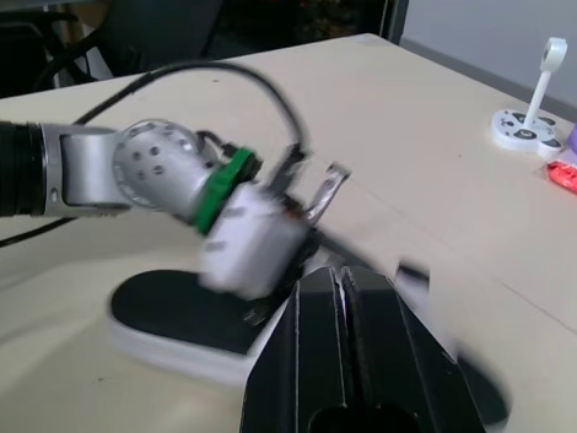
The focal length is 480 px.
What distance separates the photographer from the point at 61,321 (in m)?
0.332

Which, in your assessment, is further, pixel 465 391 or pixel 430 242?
pixel 430 242

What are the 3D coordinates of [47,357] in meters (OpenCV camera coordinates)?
(-0.157, 0.092, 0.312)

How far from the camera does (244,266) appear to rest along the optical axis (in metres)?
0.247

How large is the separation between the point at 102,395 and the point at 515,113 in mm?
647

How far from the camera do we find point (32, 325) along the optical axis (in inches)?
12.95

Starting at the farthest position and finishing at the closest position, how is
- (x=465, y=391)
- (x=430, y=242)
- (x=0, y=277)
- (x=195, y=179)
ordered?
1. (x=430, y=242)
2. (x=0, y=277)
3. (x=195, y=179)
4. (x=465, y=391)

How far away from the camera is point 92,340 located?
323mm

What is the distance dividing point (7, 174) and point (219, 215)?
12.3cm

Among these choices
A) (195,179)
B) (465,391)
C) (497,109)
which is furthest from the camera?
(497,109)

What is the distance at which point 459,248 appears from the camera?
441mm

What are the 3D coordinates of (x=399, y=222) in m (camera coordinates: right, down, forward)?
(0.108, 0.006, 0.462)

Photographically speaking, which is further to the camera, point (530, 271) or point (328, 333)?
point (530, 271)

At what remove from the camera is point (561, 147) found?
0.595 metres

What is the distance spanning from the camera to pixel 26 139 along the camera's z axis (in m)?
0.288

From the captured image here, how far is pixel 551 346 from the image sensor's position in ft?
1.169

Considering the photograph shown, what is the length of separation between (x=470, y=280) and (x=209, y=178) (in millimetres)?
251

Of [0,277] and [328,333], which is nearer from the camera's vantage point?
[328,333]

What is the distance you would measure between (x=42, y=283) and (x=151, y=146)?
0.492 feet

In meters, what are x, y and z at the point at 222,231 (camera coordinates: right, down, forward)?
(-0.034, 0.008, 0.254)

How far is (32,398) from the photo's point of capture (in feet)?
0.955

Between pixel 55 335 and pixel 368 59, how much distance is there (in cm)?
65.8

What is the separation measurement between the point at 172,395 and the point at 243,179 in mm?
141
